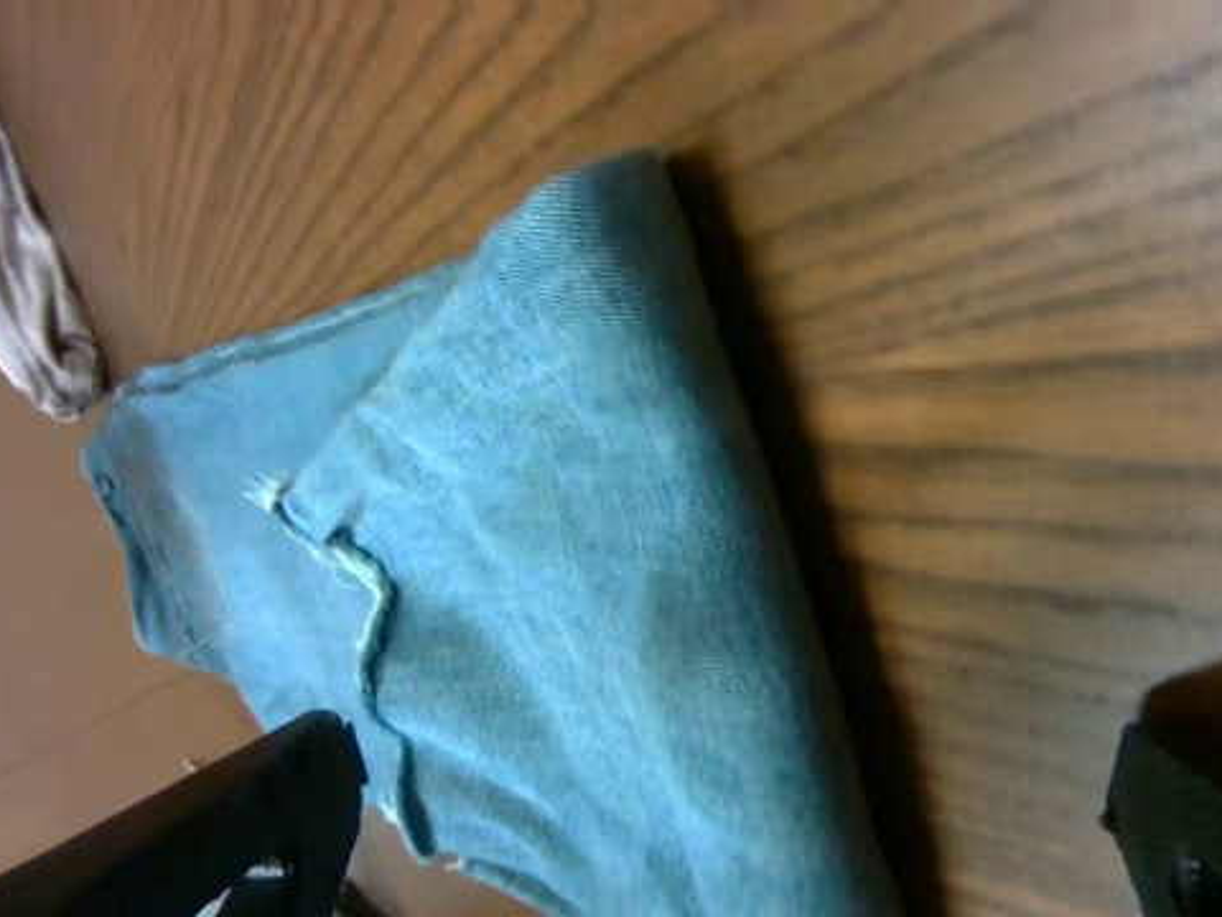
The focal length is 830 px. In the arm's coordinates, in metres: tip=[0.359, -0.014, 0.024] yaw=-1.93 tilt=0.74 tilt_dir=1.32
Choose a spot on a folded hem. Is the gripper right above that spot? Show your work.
Folded hem: at (563, 510)
Spot straight below the gripper: (904, 612)
Error right in the picture ≈ -0.058 m
Error up in the picture ≈ -0.002 m
Picture right, in the arm's axes = (cos(yaw), sin(yaw)) = (cos(-1.93), sin(-1.93)) = (-0.352, -0.936)
Picture up, in the arm's axes = (-sin(yaw), cos(yaw)) = (0.936, -0.352)
Move = error right × picture right + error up × picture up = -0.058 × (-0.352, -0.936) + (-0.002) × (0.936, -0.352) = (0.019, 0.055) m
New position = tip + move = (0.359, -0.014) + (0.019, 0.055) = (0.378, 0.041) m
Length of the move = √(0.019² + 0.055²) = 0.058 m
Lined up (within 0.02 m)? 0.058 ≥ 0.02, so no
